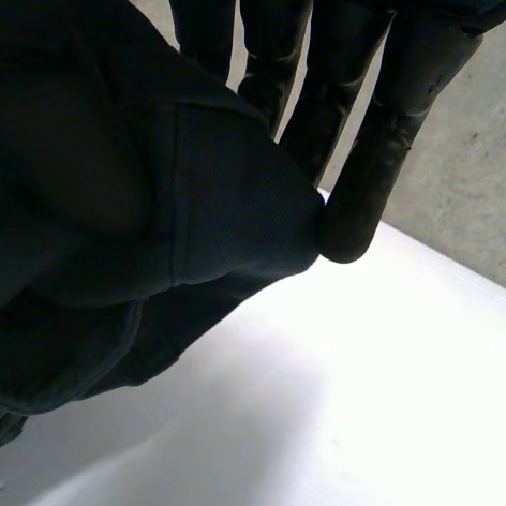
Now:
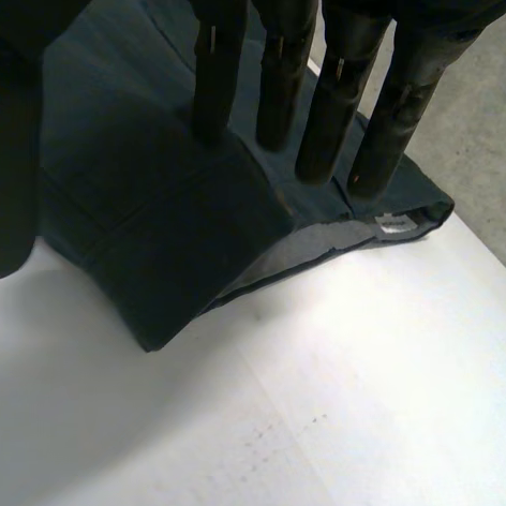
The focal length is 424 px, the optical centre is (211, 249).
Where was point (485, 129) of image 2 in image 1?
[458, 177]
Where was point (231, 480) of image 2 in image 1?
out of view
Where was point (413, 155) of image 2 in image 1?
[394, 221]
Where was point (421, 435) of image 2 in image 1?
out of view
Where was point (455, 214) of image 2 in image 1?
[463, 267]
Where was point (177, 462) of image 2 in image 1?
out of view
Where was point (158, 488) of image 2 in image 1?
out of view
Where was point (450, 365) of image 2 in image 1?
out of view
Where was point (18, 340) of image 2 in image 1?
out of view
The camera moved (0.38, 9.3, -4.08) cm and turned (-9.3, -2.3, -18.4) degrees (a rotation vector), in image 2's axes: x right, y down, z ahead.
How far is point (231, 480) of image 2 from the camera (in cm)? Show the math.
Match in image 1: out of view, so can't triangulate
Estimated depth ~ 14.2 cm
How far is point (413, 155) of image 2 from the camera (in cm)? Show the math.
Match in image 1: (394, 221)
Lens distortion: small
Corrected for the turn = (394, 221) rotated by (9.3, 2.3, 18.4) degrees = (427, 215)
Disparity in y = 215 - 155 = 60 px
Pixels from centre = 215 - 249 = -34 px
Depth = (focal length * move down - pixels from centre * move ahead) / disparity = (424 * 9.3 - (-34) * (-4.08)) / 60 = (3943.2 - 138.72) / 60 = 3804.48 / 60 = 63.4 cm
